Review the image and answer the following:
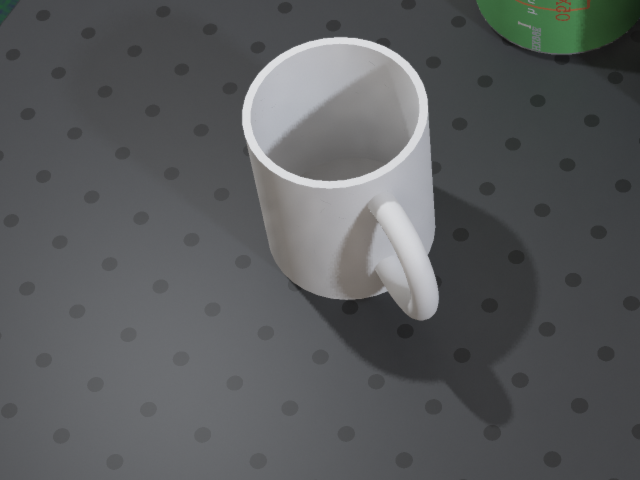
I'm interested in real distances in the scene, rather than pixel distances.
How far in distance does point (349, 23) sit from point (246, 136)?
0.141 m

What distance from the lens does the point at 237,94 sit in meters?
0.713

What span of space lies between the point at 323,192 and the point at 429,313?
59 millimetres

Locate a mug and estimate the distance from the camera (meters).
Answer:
(338, 137), 0.673 meters

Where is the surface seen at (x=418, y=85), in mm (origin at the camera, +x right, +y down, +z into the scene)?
(35, -56, 610)

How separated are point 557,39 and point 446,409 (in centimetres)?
16.8

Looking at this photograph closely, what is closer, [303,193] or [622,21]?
[303,193]

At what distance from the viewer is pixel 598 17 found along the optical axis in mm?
685

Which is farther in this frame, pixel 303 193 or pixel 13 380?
pixel 13 380

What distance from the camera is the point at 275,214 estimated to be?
24.56 inches

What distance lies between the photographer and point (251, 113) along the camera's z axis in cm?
61.2

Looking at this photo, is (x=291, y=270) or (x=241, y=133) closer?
(x=291, y=270)

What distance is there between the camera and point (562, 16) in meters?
0.682

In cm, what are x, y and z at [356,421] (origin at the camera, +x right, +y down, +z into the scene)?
(1.4, 6.7, 62.7)

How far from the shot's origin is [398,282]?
0.630 m

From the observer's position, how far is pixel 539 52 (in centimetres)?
70.5

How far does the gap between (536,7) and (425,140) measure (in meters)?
0.107

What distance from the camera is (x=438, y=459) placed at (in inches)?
24.26
